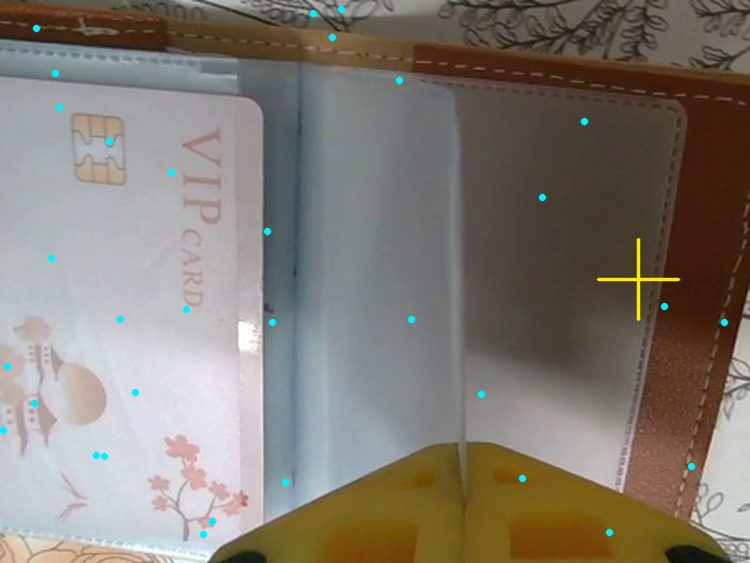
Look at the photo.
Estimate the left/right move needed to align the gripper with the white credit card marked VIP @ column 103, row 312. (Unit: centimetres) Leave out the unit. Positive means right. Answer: -6.2
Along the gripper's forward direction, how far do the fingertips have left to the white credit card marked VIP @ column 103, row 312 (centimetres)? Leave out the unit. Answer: 2.6
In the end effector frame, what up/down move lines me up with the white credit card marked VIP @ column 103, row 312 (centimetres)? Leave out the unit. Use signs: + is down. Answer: -1.1
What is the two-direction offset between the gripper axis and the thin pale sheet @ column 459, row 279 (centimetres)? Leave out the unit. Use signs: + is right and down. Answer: [+0.0, -1.6]
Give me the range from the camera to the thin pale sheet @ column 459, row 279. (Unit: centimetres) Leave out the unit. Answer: 11.3
